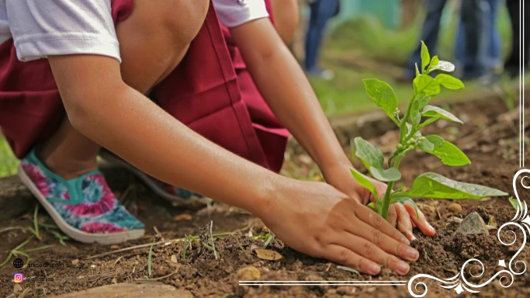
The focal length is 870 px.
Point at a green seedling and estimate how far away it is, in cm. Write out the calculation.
Location: (417, 141)
Opposite edges: (417, 213), (421, 42)
Apparent size = √((421 - 417)² + (213 - 42)²) = 171 px
True size ≈ 18.5 cm
Distance from the camera = focal length × true size / apparent size = 870 × 18.5 / 171 = 94.1 cm
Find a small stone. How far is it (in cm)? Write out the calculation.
Location: (472, 225)
Opposite edges: (456, 230), (485, 223)
Apparent size = √((485 - 456)² + (230 - 223)²) = 30 px
True size ≈ 3.4 cm
Distance from the camera = focal length × true size / apparent size = 870 × 3.4 / 30 = 98.6 cm
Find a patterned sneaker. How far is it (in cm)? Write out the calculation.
Location: (81, 205)
Opposite edges: (19, 168), (138, 237)
Apparent size = √((138 - 19)² + (237 - 168)²) = 138 px
True size ≈ 20.0 cm
Distance from the camera = focal length × true size / apparent size = 870 × 20.0 / 138 = 126.1 cm
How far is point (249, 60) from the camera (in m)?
1.254
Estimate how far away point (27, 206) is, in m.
1.336
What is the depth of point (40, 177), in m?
1.277
